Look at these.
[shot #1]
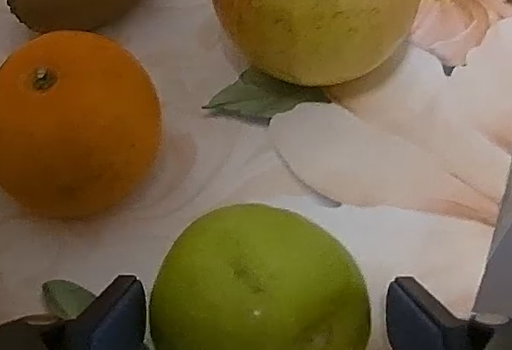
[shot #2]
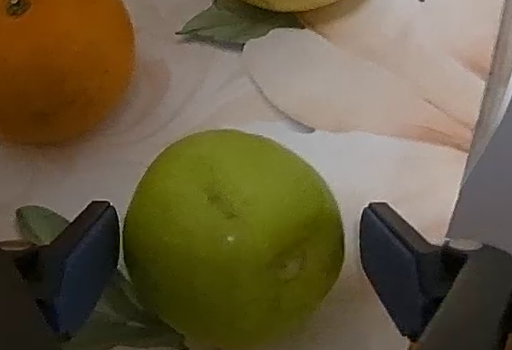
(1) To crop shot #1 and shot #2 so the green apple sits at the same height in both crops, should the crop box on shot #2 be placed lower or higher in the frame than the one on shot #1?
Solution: Higher
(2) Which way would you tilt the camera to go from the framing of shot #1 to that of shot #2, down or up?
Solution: Down
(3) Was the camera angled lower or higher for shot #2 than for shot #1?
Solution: Lower
